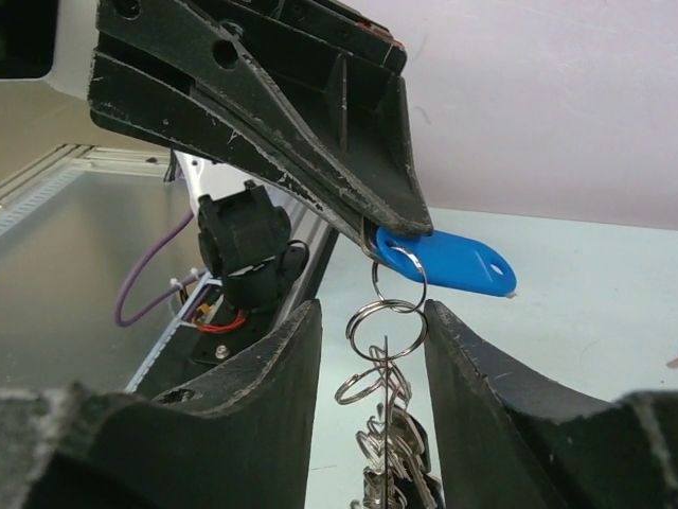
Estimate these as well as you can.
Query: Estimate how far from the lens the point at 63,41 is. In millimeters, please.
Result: 167 mm.
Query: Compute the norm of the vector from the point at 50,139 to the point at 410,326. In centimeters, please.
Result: 85.1 cm.
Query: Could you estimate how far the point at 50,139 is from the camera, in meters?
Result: 0.954 m.
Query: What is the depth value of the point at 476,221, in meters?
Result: 0.659 m.
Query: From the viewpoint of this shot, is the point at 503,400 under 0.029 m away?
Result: No.
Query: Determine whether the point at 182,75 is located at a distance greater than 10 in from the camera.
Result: No.
